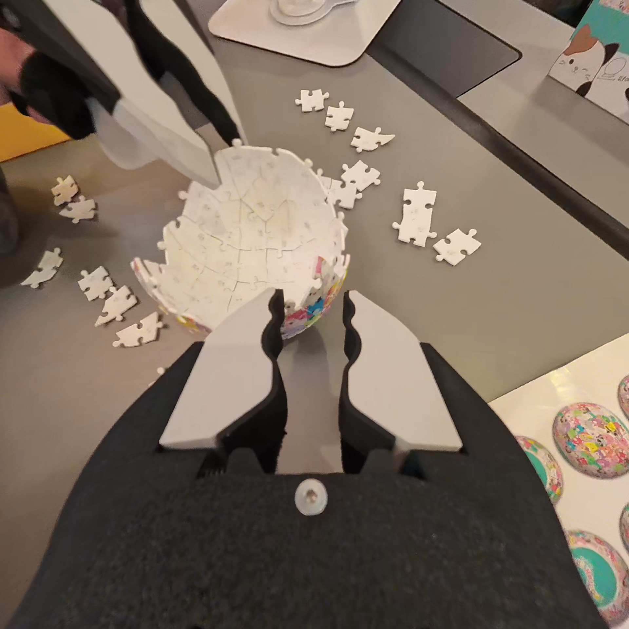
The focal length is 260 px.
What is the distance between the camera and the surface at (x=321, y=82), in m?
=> The camera is 0.305 m from the surface at (x=321, y=82).
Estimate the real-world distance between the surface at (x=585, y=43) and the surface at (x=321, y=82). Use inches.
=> 9.7 in
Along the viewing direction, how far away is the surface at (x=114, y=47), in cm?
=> Around 12.0 cm.
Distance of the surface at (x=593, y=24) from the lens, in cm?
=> 22.6 cm.
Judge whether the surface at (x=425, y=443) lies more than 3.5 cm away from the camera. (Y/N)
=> Y
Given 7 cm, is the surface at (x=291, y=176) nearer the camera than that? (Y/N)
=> N
